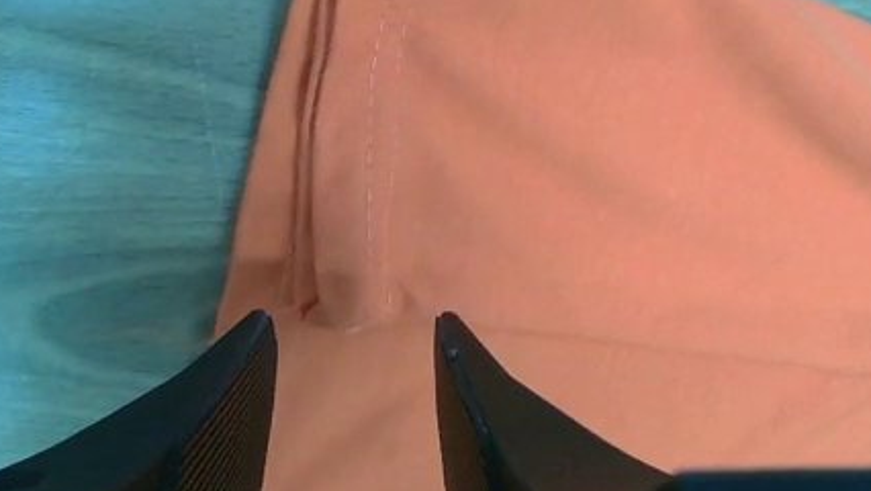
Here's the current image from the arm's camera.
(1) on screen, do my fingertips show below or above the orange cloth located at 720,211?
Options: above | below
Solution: below
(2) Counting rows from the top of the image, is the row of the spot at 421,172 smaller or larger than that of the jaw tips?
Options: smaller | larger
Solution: smaller
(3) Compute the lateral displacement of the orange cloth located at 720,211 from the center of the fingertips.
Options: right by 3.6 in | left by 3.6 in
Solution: right by 3.6 in
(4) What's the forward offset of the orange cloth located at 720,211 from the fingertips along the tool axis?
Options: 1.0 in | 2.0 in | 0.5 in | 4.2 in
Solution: 2.0 in
